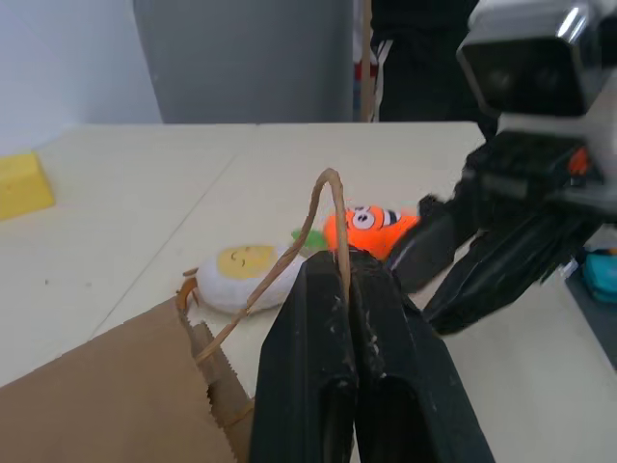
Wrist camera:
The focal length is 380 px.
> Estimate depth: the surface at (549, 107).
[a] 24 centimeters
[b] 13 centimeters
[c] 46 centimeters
b
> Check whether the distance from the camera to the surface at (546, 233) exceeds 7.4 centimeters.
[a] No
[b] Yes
b
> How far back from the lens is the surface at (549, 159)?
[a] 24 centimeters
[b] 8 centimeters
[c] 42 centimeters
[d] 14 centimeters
d
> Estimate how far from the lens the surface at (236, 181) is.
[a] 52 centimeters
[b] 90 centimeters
a
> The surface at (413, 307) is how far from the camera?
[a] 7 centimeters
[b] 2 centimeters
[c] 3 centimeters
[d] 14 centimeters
a
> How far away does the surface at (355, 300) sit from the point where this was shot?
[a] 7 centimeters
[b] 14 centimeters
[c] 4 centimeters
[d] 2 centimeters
a
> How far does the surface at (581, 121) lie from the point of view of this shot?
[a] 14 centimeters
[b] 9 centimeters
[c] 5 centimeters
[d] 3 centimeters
a
